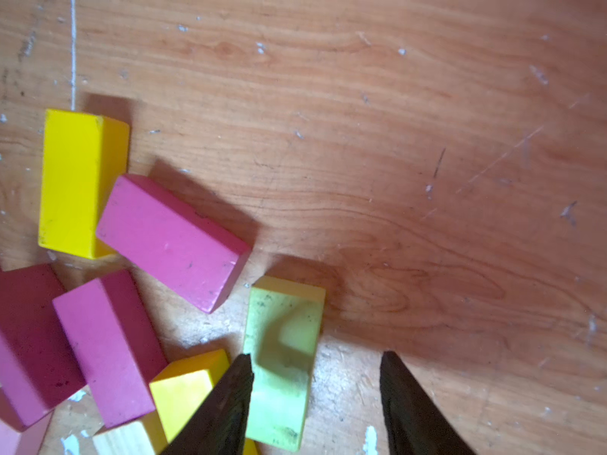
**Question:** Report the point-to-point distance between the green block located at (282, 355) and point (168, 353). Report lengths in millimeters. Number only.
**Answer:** 66

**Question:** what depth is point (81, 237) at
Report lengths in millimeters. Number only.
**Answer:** 119

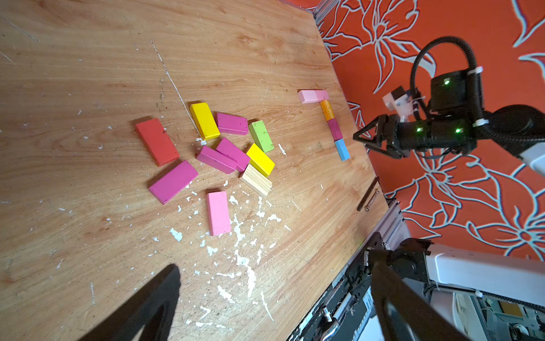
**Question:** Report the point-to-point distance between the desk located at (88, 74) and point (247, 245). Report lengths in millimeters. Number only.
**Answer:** 318

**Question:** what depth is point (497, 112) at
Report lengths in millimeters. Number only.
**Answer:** 316

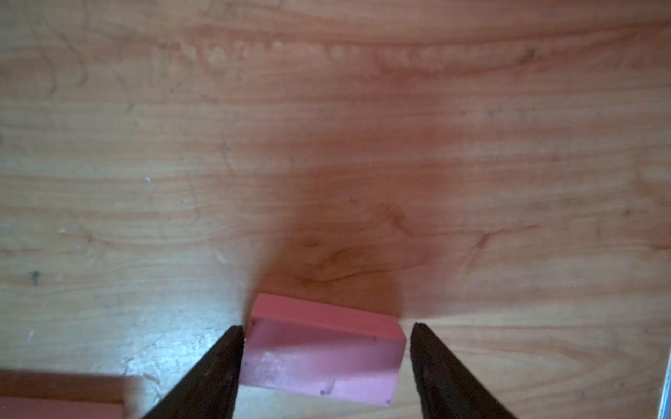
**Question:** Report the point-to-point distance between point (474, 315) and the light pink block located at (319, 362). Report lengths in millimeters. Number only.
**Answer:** 75

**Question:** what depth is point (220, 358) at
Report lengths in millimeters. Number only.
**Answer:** 77

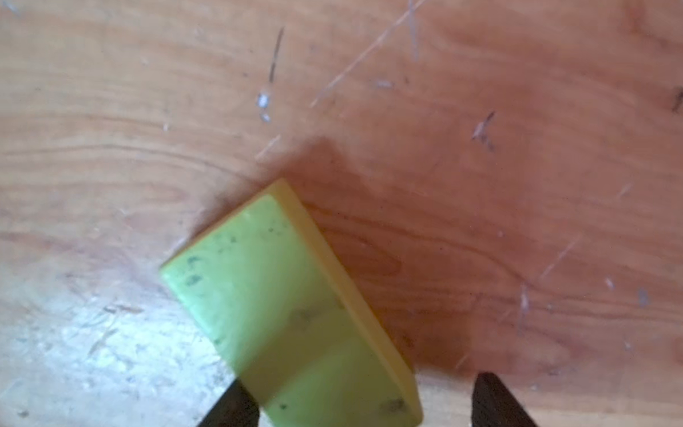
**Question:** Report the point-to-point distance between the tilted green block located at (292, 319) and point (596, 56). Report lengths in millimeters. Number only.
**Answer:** 88

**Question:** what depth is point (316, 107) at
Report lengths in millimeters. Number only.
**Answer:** 89

